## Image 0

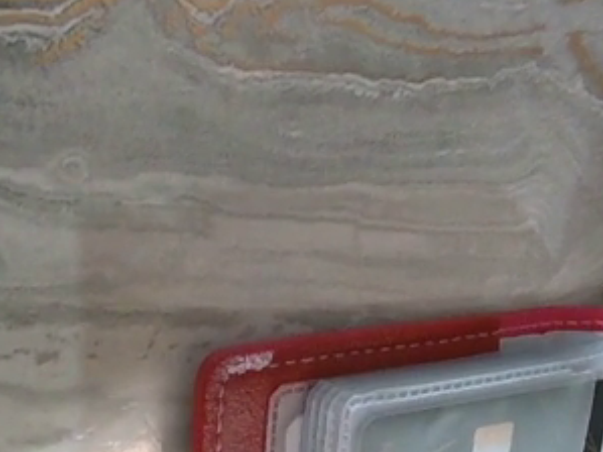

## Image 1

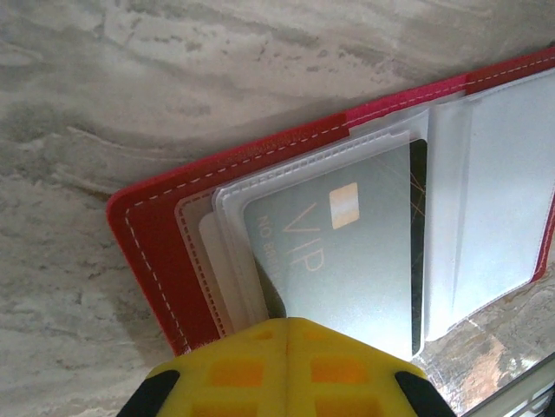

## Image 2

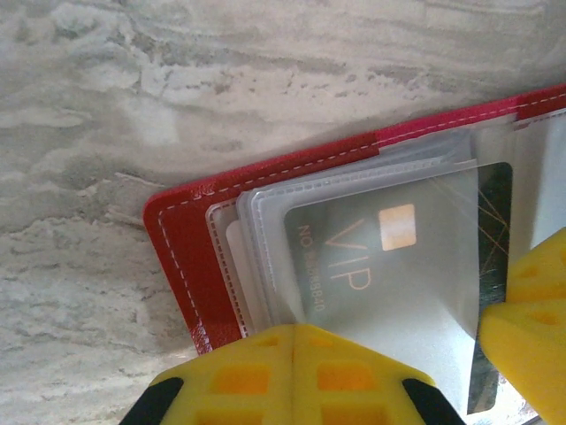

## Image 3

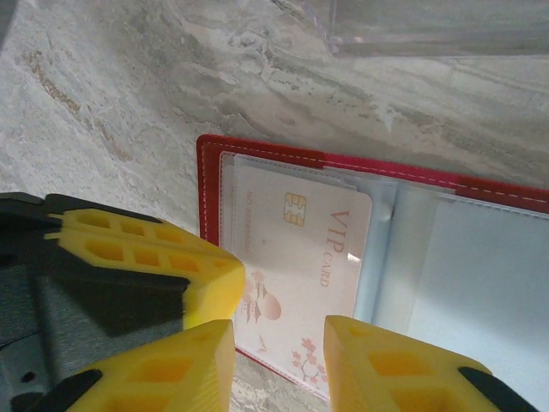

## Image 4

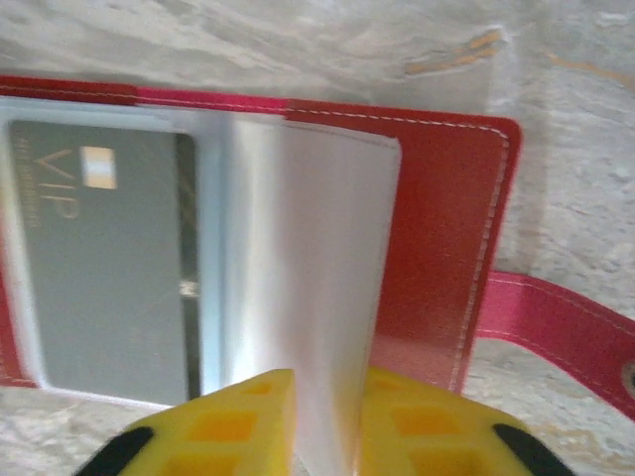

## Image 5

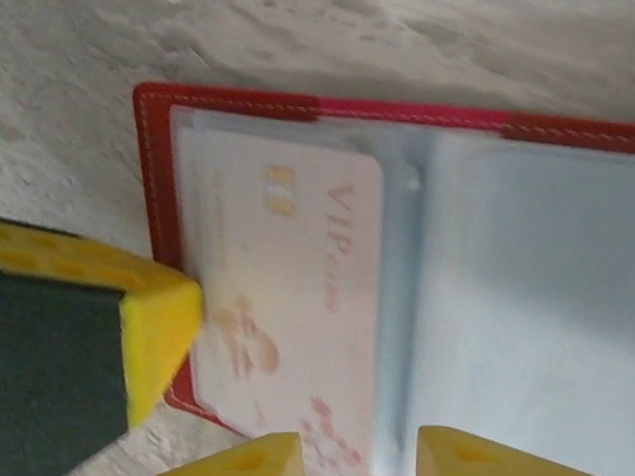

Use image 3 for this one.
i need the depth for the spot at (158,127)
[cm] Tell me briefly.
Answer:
Estimated at 16.7 cm.
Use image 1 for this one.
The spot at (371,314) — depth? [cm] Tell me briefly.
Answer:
Looks like 10.9 cm.
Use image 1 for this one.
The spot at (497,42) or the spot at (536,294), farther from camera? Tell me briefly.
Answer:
The spot at (536,294).
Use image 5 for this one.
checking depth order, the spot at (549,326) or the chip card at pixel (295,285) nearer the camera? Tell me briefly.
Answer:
Should be the spot at (549,326).
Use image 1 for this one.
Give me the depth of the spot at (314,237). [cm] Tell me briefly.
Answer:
8.8 cm from the camera.
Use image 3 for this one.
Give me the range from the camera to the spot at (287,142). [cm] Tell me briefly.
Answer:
12.8 cm from the camera.
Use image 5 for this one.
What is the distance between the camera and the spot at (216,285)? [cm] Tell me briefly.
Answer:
Estimated at 16.3 cm.
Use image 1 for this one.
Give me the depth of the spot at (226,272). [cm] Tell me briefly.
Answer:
8.2 cm, roughly.
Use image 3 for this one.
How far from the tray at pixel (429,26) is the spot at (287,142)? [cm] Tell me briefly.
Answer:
They're about 5.8 cm apart.
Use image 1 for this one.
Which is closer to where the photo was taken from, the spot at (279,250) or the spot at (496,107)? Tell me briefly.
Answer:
That would be the spot at (279,250).
